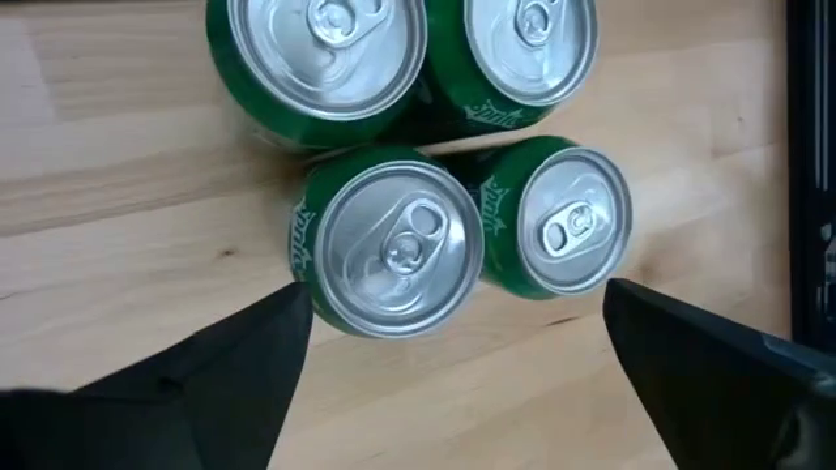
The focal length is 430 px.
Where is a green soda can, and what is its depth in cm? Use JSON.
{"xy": [546, 187], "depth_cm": 15.2}
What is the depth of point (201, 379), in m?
0.061
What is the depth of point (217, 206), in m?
0.227
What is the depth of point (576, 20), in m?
0.153
